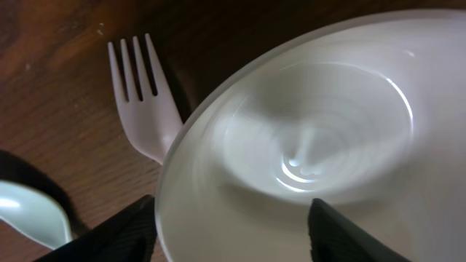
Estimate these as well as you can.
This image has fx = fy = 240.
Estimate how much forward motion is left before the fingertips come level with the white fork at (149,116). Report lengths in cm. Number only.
2.0

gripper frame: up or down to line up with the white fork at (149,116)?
up

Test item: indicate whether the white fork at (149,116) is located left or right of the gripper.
left

